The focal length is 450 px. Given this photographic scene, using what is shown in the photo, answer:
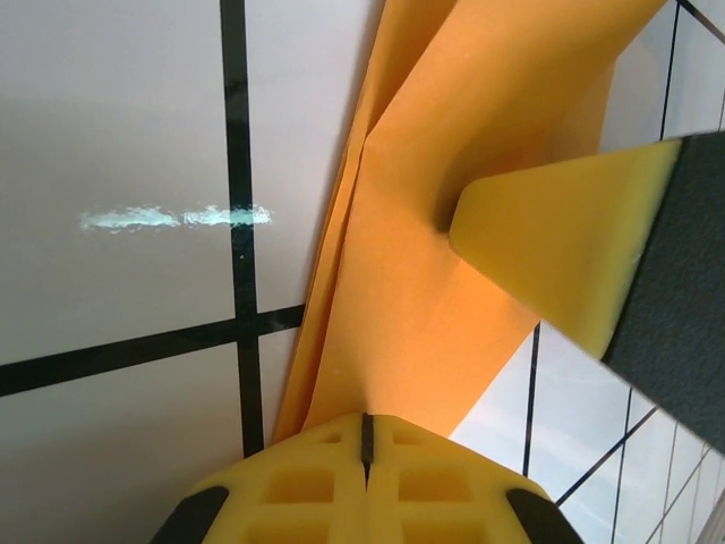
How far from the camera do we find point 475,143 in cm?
10.2

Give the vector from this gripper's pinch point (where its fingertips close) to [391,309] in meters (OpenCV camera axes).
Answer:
(0.005, -0.027, 0.002)

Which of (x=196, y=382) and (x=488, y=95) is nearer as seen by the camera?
(x=196, y=382)

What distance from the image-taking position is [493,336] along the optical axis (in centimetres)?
12.3

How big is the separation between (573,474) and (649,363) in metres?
0.143

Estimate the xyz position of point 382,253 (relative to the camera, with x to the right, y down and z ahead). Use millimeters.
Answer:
(4, -4, 91)

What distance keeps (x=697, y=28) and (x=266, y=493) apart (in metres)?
0.263

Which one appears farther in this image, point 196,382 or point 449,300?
point 449,300

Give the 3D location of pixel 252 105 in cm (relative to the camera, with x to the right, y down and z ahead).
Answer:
(-1.7, -2.7, 7.1)

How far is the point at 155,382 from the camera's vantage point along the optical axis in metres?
0.067

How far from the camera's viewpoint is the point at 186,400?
71 mm

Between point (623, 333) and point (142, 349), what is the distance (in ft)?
0.238

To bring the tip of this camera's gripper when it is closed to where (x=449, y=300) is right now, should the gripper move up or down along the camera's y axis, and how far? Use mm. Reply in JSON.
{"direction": "up", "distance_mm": 28}

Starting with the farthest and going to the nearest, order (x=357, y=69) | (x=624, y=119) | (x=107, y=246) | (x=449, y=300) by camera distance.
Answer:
(x=624, y=119) → (x=449, y=300) → (x=357, y=69) → (x=107, y=246)

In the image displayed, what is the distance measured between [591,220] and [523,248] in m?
0.013

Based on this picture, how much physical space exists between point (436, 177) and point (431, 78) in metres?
0.020

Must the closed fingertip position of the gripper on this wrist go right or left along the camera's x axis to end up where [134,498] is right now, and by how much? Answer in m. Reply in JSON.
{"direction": "left", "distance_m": 0.036}

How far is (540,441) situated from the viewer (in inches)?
6.24

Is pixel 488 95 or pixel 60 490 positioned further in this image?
pixel 488 95

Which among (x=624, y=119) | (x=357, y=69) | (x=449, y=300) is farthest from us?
(x=624, y=119)

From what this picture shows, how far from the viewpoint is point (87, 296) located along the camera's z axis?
0.059m

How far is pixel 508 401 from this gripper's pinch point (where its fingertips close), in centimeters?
6.3

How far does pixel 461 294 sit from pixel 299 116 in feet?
0.191

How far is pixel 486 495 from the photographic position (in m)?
0.062

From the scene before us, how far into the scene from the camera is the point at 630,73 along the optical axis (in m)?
0.164

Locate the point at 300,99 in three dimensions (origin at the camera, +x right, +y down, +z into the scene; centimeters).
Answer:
(-1.0, -3.0, 7.6)

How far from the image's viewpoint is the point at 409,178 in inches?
3.61
